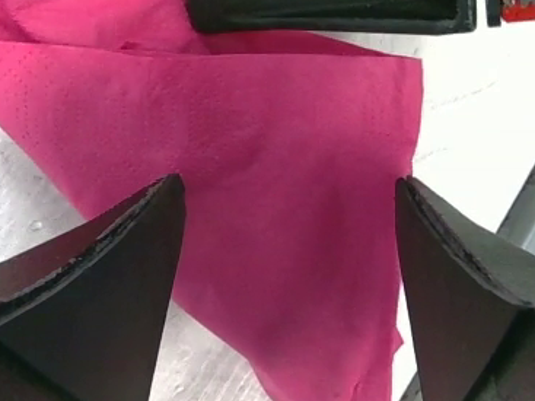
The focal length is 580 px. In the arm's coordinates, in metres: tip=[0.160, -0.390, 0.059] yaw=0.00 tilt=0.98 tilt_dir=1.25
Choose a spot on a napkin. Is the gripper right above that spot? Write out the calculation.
Napkin: at (286, 130)
Going straight down, the gripper lands at: (290, 187)
Offset right in the image ≈ -0.002 m
Offset up in the image ≈ 0.014 m
Image right, in the arm's axes = (cos(yaw), sin(yaw)) = (cos(0.00), sin(0.00)) = (1.000, 0.000)
Image up, in the arm's axes = (-sin(yaw), cos(yaw)) = (0.000, 1.000)
Move = offset right · image right + offset up · image up = -0.002 · (1.000, 0.000) + 0.014 · (0.000, 1.000) = (-0.002, 0.014) m
New position = tip + move = (0.160, -0.390) + (-0.002, 0.014) = (0.158, -0.376) m
Distance to move = √((-0.002)² + 0.014²) = 0.014 m
Lined up (within 0.02 m)? 0.014 < 0.02, so yes
